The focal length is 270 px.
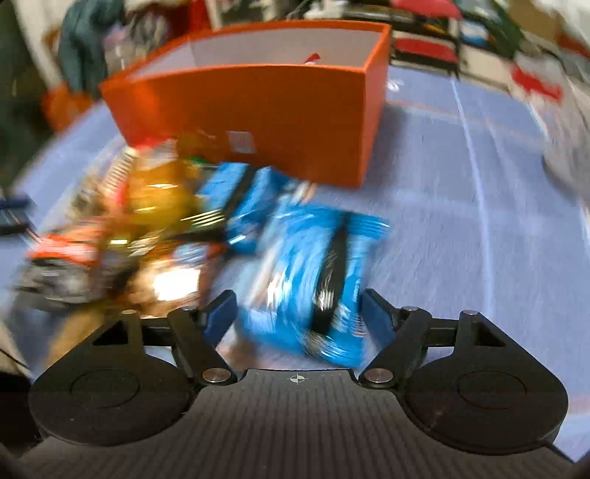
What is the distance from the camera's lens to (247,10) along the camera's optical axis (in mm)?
1345

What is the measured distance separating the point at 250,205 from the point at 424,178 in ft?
0.499

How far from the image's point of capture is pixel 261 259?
0.626ft

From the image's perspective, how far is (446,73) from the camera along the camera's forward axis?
100.4 cm

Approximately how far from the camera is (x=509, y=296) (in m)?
0.150

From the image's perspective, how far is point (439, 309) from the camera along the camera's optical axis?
155 mm

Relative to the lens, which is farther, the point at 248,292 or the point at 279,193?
the point at 279,193

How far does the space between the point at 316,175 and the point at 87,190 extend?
235 mm

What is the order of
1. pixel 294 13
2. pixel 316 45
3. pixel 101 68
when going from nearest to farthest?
pixel 316 45
pixel 101 68
pixel 294 13

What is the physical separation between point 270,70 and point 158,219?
0.394 ft

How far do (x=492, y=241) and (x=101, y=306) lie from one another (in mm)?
288

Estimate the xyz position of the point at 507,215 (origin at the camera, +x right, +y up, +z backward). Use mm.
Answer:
(180, 13, -191)

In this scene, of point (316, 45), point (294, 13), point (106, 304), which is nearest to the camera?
point (106, 304)

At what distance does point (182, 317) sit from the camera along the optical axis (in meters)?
0.085

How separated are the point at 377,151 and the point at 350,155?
7.0 centimetres

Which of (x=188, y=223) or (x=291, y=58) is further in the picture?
(x=291, y=58)

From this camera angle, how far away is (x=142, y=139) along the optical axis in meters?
0.264

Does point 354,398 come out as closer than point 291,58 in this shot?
Yes

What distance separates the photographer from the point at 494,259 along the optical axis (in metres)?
0.169

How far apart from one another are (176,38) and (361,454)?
1.979m

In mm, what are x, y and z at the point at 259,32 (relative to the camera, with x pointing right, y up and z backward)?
(-52, 252, -281)

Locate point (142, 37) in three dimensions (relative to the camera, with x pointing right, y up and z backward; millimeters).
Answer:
(-861, 1053, -1032)

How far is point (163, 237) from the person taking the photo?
0.166 metres
